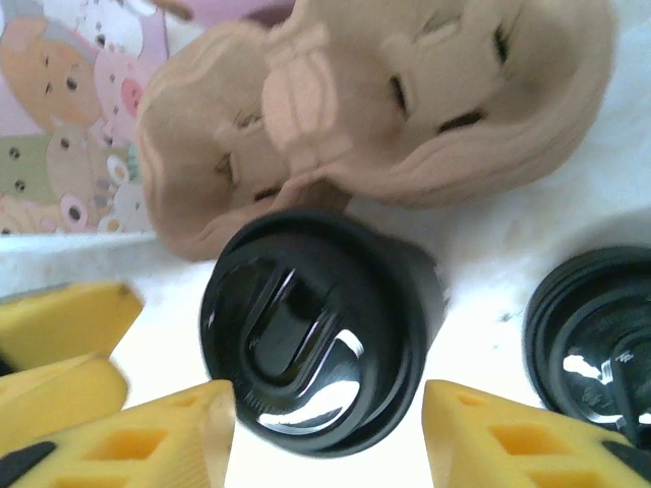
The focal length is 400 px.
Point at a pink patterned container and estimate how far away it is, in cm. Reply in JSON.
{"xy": [61, 113], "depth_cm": 24.2}
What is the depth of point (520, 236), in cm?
20.7
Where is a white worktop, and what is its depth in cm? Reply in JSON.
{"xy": [488, 264], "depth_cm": 21.5}
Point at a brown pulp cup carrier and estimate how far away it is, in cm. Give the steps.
Position in the image: (387, 102)
Edge pixels: (140, 156), (615, 46)
Apparent size = √((615 − 140)² + (156 − 46)²) = 488 px
Actual size ≈ 20.9 cm
Depth = focal length × actual size / apparent size = 400 × 20.9 / 488 = 17.1 cm
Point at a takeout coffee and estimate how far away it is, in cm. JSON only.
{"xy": [320, 351], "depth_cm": 12.0}
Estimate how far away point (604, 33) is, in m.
0.110
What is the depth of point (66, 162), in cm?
24.0
